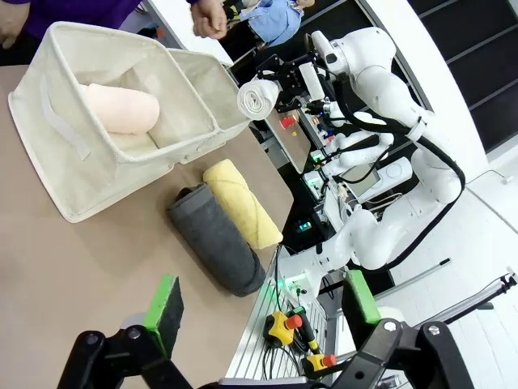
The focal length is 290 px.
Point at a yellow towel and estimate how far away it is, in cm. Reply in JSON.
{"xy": [238, 202], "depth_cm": 62.3}
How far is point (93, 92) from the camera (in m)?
0.357
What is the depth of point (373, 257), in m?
0.877
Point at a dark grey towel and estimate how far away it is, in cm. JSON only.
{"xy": [200, 219], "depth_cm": 46.8}
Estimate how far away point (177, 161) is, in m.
0.548
